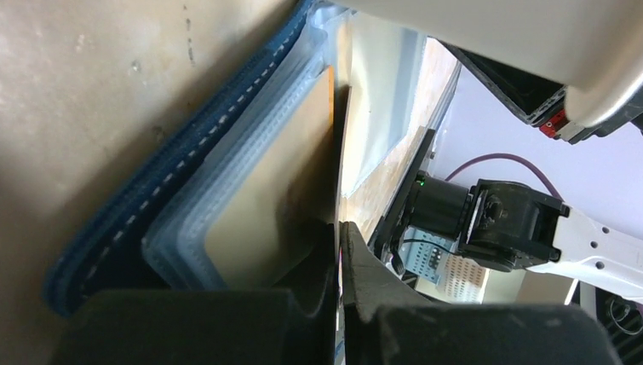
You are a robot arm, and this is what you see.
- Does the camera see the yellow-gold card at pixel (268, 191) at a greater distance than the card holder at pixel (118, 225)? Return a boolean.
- True
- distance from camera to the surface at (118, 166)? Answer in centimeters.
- I'd say 6.0 cm.
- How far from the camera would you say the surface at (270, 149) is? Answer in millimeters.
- That's 75 mm.
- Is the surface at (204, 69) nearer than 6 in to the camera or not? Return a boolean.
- True
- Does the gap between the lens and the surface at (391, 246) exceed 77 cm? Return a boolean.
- False
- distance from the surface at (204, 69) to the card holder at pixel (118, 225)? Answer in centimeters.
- Roughly 3.2 cm in a straight line.
